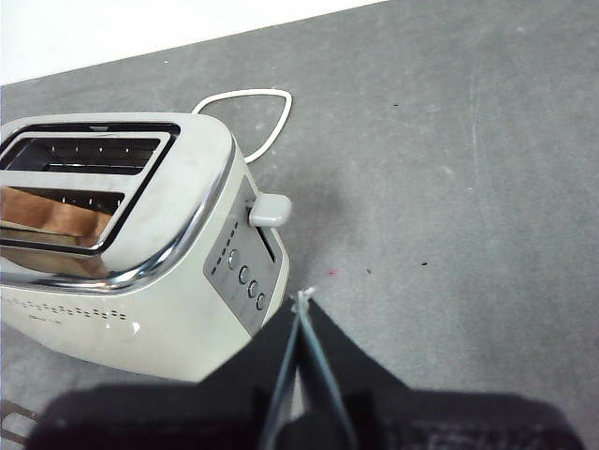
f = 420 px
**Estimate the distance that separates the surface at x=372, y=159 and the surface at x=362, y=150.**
0.021 m.

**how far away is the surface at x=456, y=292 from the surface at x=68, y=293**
0.300 m.

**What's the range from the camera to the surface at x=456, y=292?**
0.375 m.

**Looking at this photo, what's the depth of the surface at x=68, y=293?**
0.246 m.

